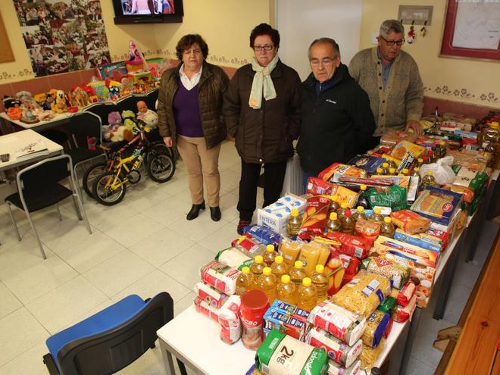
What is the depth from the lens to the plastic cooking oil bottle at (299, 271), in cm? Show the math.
Edges: (294, 261), (302, 279)
Real size across the view ≈ 7.6 cm
Size in pixels = √((302 - 294)² + (279 - 261)²) = 20 px
Focal length ≈ 370 px
Distance from the camera = focal length · real size / size in pixels = 370 · 7.6 / 20 = 140.6 cm
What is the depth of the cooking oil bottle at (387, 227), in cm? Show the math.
Edges: (388, 216), (388, 237)
Real size across the view ≈ 10.8 cm
Size in pixels = 237 - 216 = 21 px
Distance from the camera = focal length · real size / size in pixels = 370 · 10.8 / 21 = 190.3 cm
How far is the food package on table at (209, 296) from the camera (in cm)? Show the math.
Edges: (195, 287), (224, 302)
Real size across the view ≈ 13.4 cm
Size in pixels = √((224 - 195)² + (302 - 287)²) = 33 px
Distance from the camera = focal length · real size / size in pixels = 370 · 13.4 / 33 = 150.2 cm
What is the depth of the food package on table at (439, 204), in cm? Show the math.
Edges: (419, 192), (456, 212)
Real size across the view ≈ 23.1 cm
Size in pixels = √((456 - 419)² + (212 - 192)²) = 42 px
Distance from the camera = focal length · real size / size in pixels = 370 · 23.1 / 42 = 203.5 cm
